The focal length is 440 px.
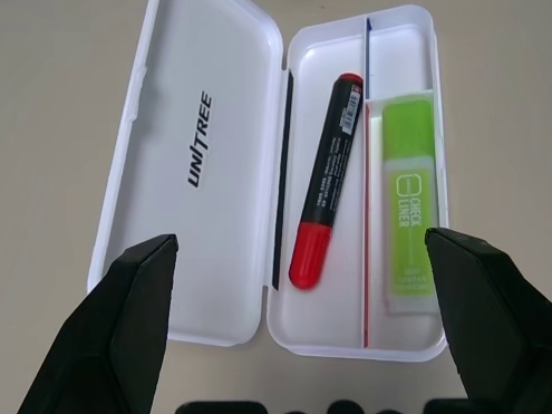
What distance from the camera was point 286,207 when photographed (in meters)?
0.25

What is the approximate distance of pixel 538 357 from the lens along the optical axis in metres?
0.07

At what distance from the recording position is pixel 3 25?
43.4 centimetres

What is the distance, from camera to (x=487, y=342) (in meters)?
0.09

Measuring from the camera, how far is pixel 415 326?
203 mm

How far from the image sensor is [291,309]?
0.736 ft

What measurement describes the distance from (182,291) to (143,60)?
0.11m

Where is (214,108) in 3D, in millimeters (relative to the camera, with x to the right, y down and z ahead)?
(-33, -52, 238)

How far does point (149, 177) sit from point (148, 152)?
1.2cm

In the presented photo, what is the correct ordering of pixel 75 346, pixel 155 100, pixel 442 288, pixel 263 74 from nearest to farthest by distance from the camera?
pixel 75 346 → pixel 442 288 → pixel 155 100 → pixel 263 74

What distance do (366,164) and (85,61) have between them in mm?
261

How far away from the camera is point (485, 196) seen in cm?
22.1

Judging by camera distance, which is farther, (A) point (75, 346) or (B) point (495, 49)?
(B) point (495, 49)

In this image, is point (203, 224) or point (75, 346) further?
point (203, 224)

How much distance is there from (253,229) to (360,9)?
16.8 centimetres

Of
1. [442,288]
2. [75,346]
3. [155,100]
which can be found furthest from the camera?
[155,100]

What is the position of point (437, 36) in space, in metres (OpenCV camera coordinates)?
(0.096, -0.101, 0.268)

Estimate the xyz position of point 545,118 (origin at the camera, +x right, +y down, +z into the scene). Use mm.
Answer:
(137, -45, 228)

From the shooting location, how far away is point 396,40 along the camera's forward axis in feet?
0.90

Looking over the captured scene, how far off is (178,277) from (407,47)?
19.1 centimetres

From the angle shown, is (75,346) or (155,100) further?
(155,100)

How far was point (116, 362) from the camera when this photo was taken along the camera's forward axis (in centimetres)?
8.0

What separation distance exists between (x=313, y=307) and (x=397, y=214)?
0.06 meters
